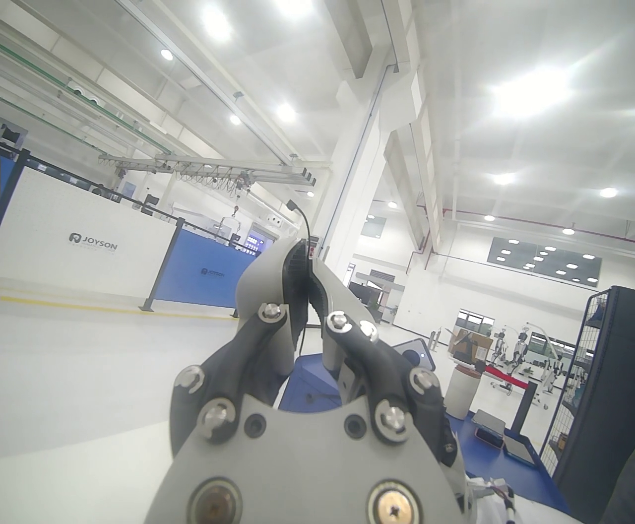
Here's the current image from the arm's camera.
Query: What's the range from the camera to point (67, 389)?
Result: 125 centimetres.
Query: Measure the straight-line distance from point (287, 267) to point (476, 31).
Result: 564 centimetres.
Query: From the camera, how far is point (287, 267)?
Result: 11 centimetres.
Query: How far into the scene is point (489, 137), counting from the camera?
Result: 482 centimetres.
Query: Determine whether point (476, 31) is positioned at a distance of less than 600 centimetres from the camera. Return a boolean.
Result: True
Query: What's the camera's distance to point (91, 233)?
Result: 222 centimetres.
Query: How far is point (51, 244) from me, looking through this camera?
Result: 200 centimetres.
